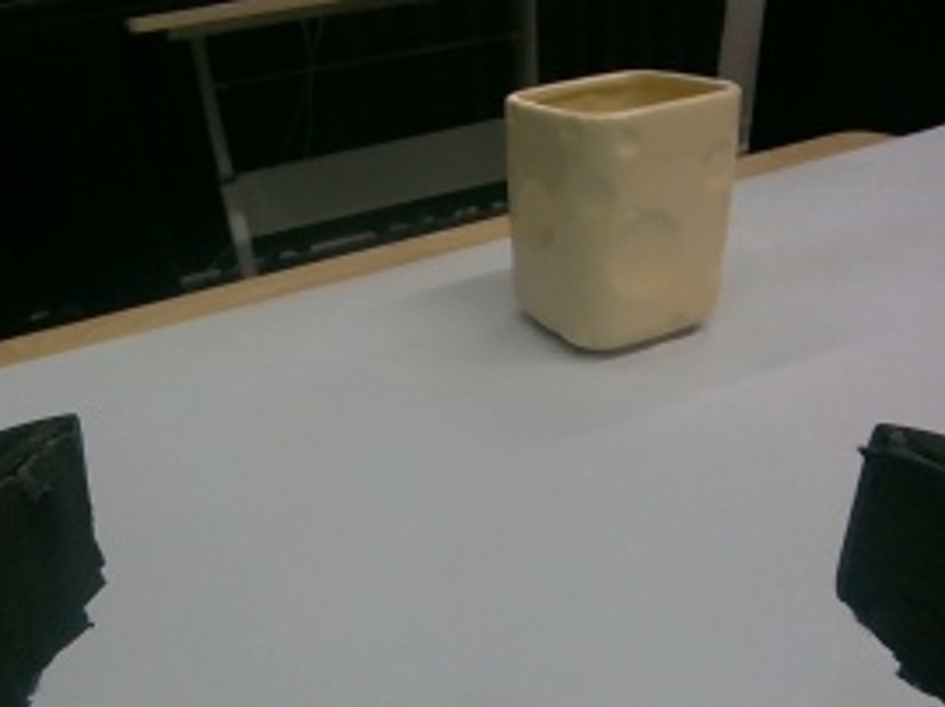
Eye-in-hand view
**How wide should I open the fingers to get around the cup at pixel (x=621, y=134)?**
It measures about 0.10m.

